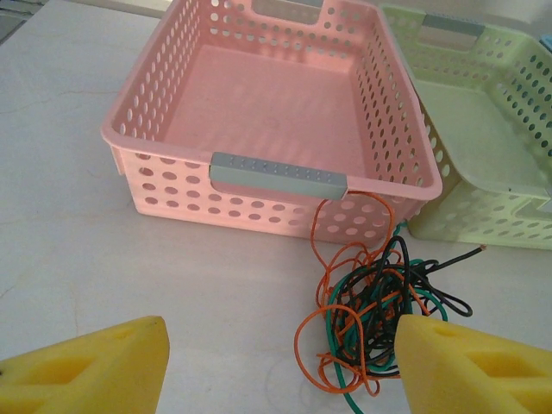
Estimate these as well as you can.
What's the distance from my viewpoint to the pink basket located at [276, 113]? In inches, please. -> 14.0
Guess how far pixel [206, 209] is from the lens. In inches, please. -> 9.4
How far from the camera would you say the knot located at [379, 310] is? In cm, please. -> 18.9
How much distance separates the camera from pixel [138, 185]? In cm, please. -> 22.1
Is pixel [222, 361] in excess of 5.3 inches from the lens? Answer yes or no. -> yes
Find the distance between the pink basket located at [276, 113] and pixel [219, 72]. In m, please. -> 0.090
